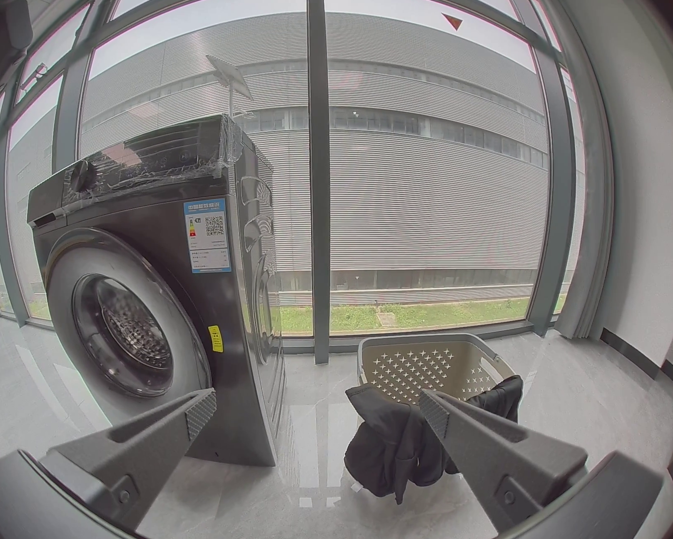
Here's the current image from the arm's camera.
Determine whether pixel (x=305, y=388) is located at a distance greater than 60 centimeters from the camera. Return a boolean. true
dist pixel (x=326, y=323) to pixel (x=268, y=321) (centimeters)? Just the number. 42.9
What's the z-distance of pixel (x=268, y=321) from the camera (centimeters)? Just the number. 50.9
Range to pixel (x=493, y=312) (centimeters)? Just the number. 120.9
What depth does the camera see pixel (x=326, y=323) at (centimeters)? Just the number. 90.6
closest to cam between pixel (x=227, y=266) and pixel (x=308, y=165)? pixel (x=227, y=266)
